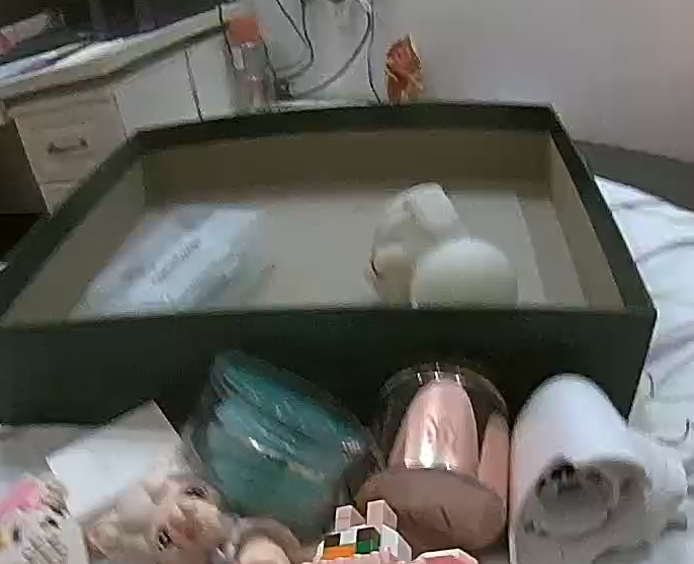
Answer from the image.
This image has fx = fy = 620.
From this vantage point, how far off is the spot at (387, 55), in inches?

Maybe 51.0 in.

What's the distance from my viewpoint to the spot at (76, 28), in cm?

Somewhere near 142.3 cm.

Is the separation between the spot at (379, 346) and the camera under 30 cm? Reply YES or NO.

YES

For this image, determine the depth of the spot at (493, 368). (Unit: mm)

It's about 202 mm away.

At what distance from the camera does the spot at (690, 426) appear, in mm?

Its depth is about 209 mm.

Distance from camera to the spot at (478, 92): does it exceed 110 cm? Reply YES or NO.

YES

